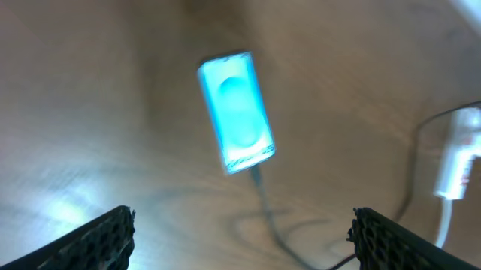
1. how far do I still have to push forward to be even with the phone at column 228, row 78
Report lengths in centimetres. Number only.
24
2. Relative to the gripper, is the phone on the left? True or false?
True
